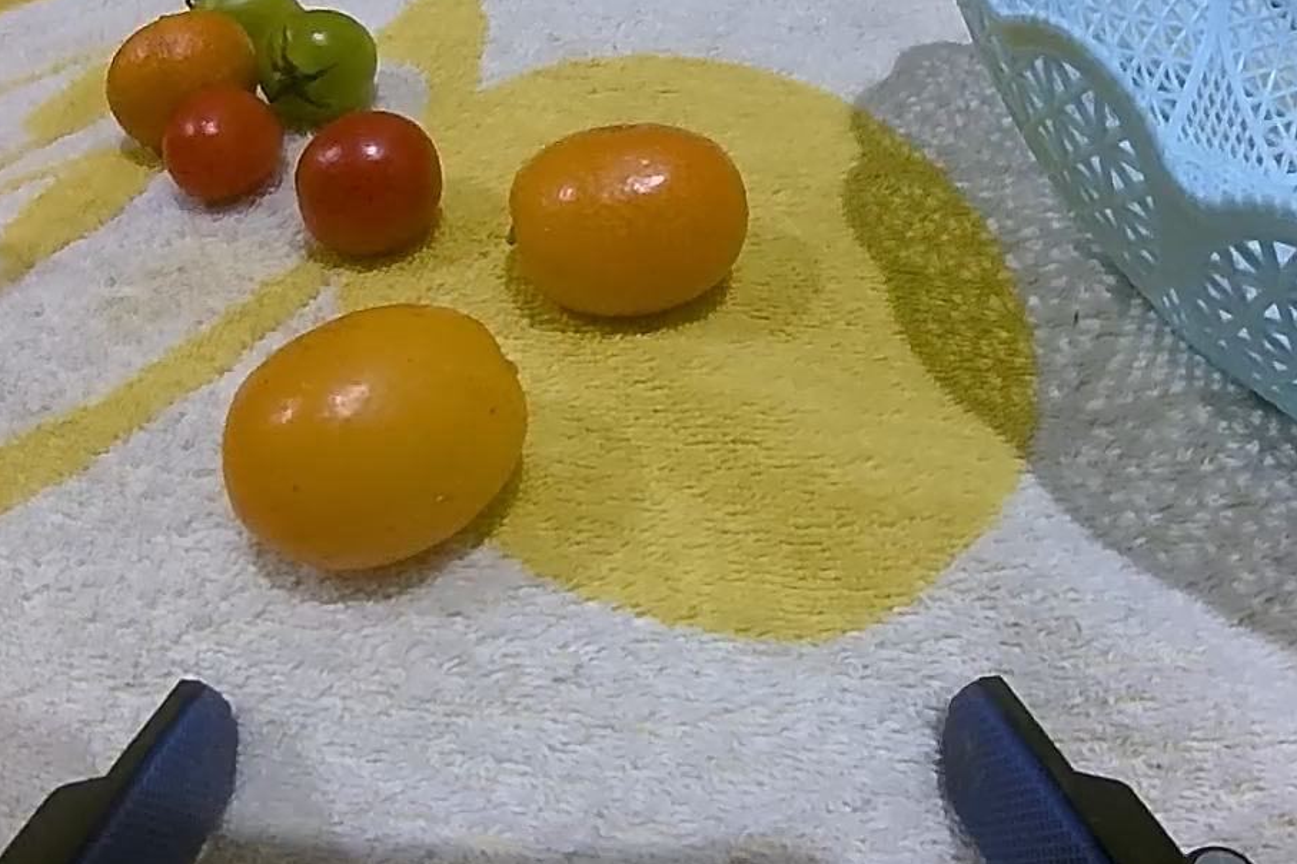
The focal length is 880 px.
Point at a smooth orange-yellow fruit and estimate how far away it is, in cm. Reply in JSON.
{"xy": [372, 434], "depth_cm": 10.9}
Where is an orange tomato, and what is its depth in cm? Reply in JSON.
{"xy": [180, 53], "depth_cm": 17.7}
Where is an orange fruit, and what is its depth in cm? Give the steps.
Location: (634, 215)
Edge pixels: (512, 228), (747, 211)
Span in the image = √((747 − 512)² + (228 − 211)²) = 236 px
Physical span ≈ 4.1 cm
Depth = focal length × physical span ÷ span in the image = 880 × 4.1 ÷ 236 = 15.3 cm
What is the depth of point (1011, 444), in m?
0.136
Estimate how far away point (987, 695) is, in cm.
9.9
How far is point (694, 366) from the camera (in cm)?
14.9
